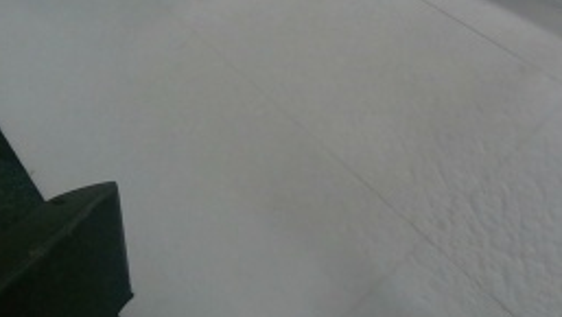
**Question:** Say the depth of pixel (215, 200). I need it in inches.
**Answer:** Around 8.2 inches.

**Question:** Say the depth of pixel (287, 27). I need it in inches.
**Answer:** Around 9.7 inches.

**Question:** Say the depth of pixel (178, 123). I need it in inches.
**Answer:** Around 9.2 inches.

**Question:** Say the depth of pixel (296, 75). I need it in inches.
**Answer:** Around 9.1 inches.

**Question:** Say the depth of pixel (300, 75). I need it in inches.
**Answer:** Around 9.1 inches.

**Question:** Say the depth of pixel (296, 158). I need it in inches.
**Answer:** Around 8.2 inches.

